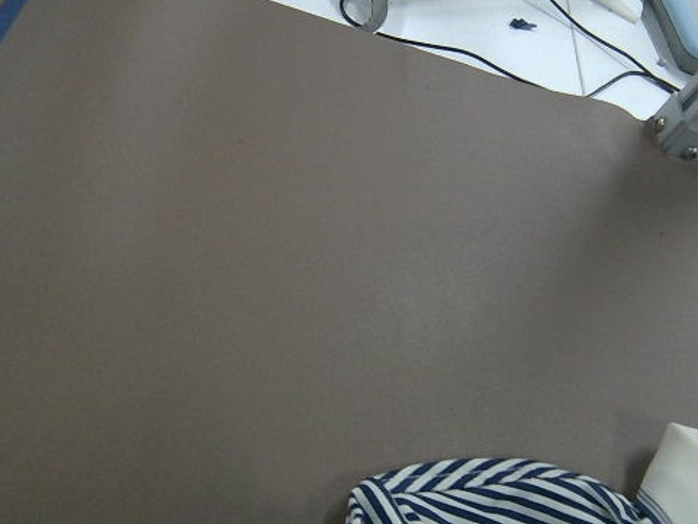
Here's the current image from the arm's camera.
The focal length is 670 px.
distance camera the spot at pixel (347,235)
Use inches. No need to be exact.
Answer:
approx. 12 inches
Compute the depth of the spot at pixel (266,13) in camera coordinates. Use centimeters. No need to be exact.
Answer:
approx. 39 centimeters
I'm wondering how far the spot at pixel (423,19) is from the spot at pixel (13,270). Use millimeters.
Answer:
approx. 484 millimeters
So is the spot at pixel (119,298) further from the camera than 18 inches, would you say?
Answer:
no
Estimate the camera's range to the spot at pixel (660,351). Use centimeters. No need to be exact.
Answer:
approx. 33 centimeters
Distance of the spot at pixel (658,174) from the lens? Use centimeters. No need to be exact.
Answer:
approx. 41 centimeters
